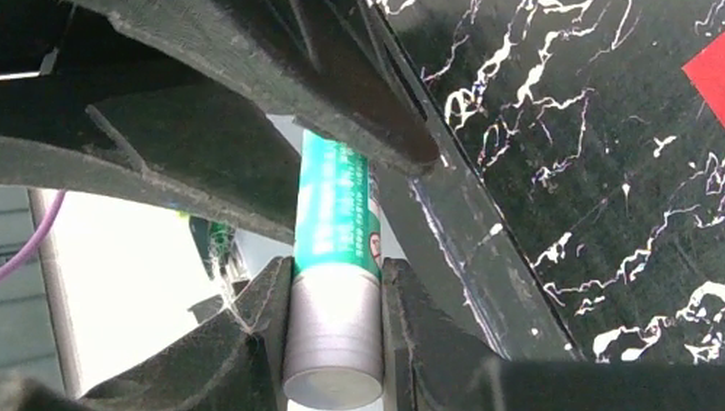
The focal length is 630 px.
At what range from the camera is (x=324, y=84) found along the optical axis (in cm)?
13.8

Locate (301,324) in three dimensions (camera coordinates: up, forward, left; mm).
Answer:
(-23, 122, 12)

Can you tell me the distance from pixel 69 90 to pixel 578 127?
310 mm

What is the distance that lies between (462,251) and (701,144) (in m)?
0.215

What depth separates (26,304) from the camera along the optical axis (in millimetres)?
2970

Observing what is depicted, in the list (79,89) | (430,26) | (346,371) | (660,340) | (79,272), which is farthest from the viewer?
(79,272)

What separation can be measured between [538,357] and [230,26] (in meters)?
0.376

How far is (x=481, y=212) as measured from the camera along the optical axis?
1.553 feet

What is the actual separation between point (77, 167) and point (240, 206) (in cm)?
3.9

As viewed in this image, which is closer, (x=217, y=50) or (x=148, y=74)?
(x=217, y=50)

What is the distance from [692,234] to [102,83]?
0.983 ft

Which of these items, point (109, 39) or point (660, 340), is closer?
point (109, 39)

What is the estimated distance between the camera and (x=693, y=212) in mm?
328

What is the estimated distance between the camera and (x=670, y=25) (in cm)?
32.4

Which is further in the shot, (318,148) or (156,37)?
(318,148)

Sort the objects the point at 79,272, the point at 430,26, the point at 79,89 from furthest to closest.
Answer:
the point at 79,272, the point at 430,26, the point at 79,89

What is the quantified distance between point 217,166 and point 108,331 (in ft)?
8.698

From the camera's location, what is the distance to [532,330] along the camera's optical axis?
44.3 cm

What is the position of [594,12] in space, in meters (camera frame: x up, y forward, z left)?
(0.113, 0.363, -0.136)

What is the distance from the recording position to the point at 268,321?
0.342 feet

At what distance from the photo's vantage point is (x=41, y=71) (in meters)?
0.154

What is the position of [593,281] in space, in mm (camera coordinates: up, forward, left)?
(-47, 391, -144)

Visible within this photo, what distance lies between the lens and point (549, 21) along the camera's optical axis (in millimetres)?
392
